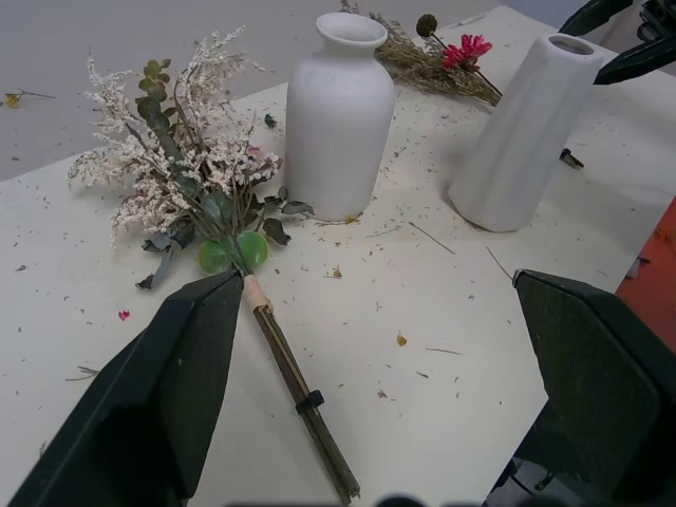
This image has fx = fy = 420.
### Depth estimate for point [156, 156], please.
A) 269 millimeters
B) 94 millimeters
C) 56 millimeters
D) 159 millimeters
A

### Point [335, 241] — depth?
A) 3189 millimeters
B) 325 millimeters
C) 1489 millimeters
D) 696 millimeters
B

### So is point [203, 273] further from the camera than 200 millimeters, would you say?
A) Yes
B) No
A

